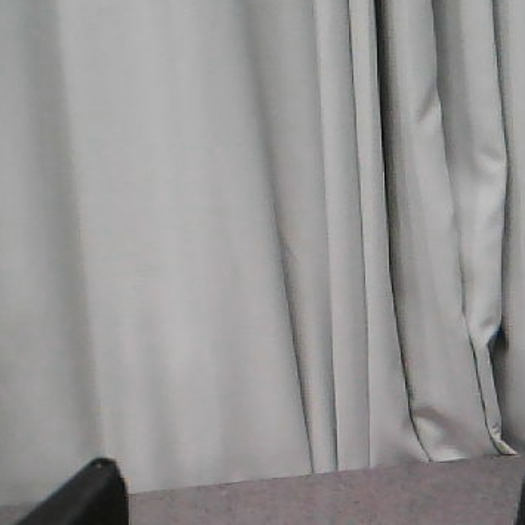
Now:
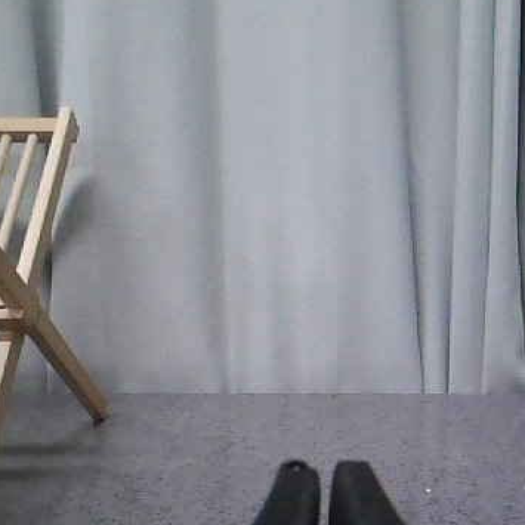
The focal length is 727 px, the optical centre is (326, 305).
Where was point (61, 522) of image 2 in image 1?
out of view
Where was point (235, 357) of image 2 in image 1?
[113, 455]
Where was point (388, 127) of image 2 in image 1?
[257, 213]
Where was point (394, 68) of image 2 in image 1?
[258, 154]
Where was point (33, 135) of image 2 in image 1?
out of view
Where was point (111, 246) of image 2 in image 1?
out of view
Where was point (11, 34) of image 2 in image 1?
out of view
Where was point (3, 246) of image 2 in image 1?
out of view
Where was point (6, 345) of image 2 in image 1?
out of view
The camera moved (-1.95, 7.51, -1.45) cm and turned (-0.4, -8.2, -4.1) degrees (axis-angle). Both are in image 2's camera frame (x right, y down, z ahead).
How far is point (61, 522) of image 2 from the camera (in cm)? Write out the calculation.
In image 1: out of view, so can't triangulate
Estimated depth ≈ 49.8 cm
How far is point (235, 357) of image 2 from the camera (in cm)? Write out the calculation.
In image 1: (113, 455)
Lens distortion: small
Corrected for the turn = (113, 455) rotated by (0.4, 8.2, 4.1) degrees = (213, 434)
Disparity in y = 434 - 357 = 77 px
Pixels from centre = 434 - 305 = 129 px
Depth = (focal length · move down - pixels from centre · move ahead) / disparity = (727 · 7.51 - 129 · (-1.45)) / 77 = (5459.77 - (-187.05)) / 77 = 5646.82 / 77 = 73.3 cm
